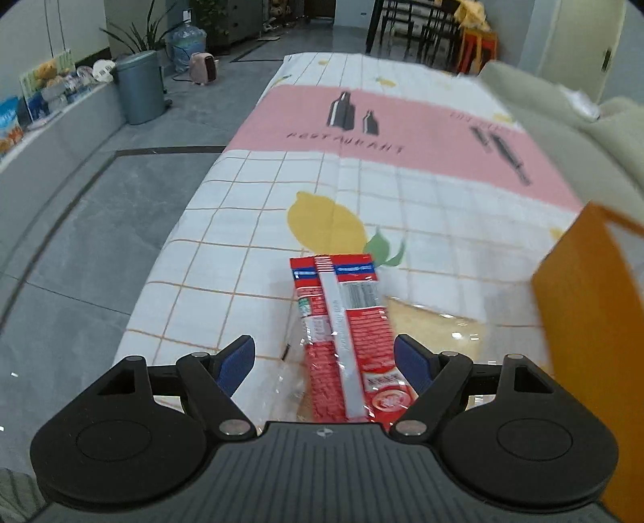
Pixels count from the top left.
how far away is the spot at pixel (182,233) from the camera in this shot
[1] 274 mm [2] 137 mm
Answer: 1
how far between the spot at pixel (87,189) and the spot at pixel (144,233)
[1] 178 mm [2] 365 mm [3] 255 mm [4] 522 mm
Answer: 4
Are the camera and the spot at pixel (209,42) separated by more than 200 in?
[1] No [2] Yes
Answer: 1
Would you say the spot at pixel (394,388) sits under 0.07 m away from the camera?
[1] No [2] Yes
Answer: 1
